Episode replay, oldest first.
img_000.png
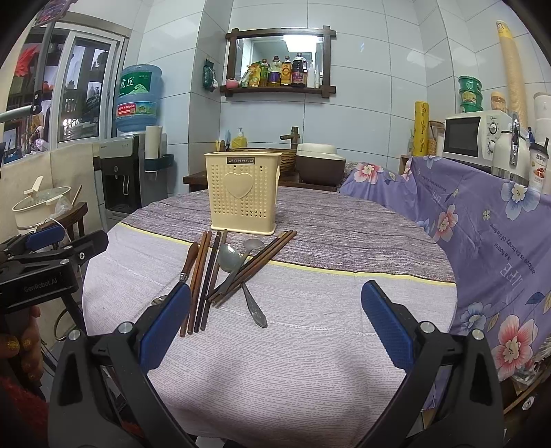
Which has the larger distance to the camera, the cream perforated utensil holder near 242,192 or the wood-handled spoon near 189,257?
The cream perforated utensil holder.
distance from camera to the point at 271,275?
Roughly 29.3 centimeters.
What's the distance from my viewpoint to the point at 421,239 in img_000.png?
Roughly 40.6 centimeters.
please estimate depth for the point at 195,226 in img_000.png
Roughly 43.8 centimeters.
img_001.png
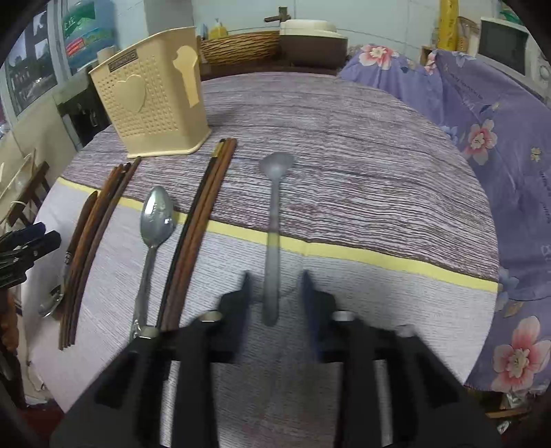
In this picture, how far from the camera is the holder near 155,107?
Roughly 18.7 centimeters.
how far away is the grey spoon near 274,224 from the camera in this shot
Roughly 16.1 centimeters.
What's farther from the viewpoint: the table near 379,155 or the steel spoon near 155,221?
The table.
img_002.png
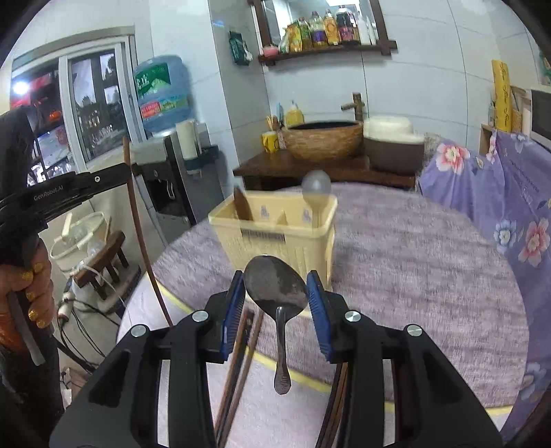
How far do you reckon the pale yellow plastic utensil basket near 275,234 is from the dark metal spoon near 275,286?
Roughly 10.5 centimeters.
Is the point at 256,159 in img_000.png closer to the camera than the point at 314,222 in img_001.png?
Nope.
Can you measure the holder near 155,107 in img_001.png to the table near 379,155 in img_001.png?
Roughly 26.3 centimeters.
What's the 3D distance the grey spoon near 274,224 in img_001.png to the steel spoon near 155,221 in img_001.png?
Roughly 9.8 centimeters.
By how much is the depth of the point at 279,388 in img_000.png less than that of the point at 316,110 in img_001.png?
16.3 centimeters.
